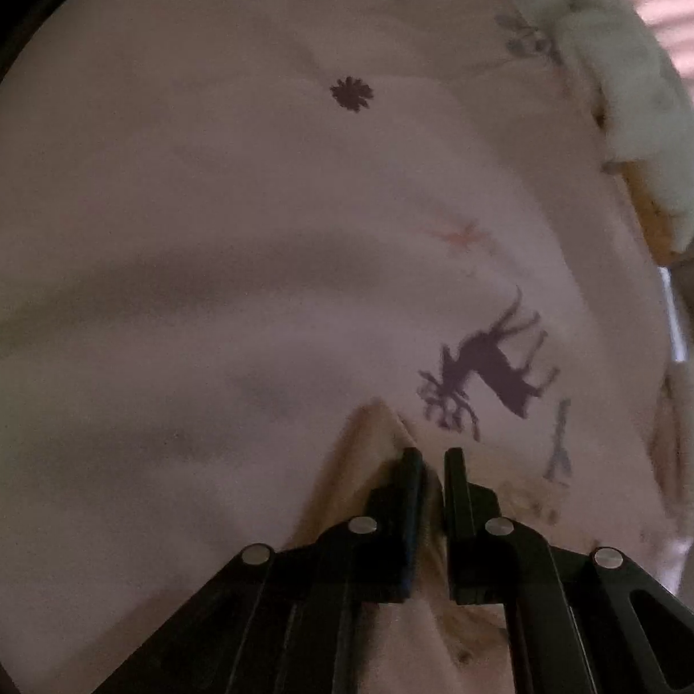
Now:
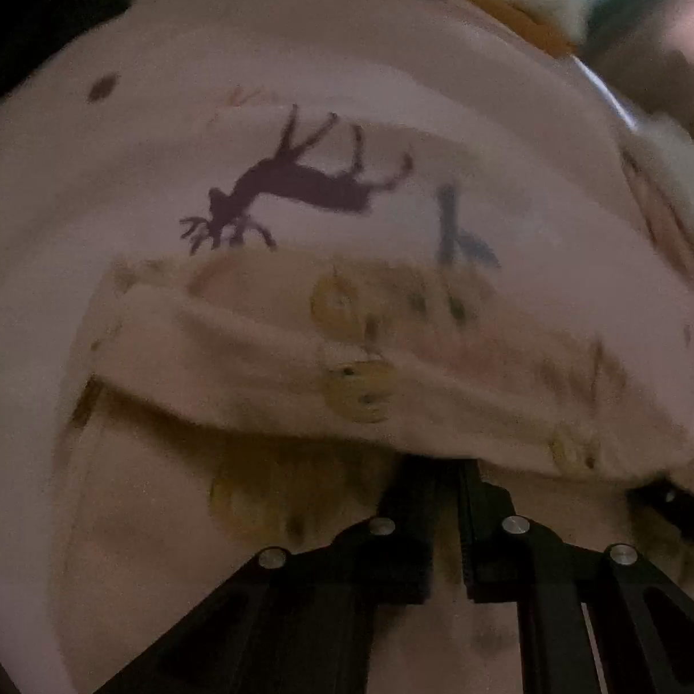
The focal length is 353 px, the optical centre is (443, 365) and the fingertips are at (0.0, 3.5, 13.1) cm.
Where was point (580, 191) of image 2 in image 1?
[627, 408]
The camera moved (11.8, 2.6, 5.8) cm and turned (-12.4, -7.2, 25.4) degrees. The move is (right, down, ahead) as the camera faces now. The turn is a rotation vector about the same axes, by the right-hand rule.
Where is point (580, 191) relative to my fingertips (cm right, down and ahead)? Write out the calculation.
Same point in image 1: (627, 408)
Lens distortion: too large to triangulate
Depth ~ 27.2 cm
Right of the camera ~ 12.3 cm
Down from the camera ~ -15.6 cm
Offset = (right, down, depth) - fingertips = (12.3, -15.6, 27.2) - (0.0, 3.5, 13.1) = (12.3, -19.1, 14.1) cm
Between the fingers? no
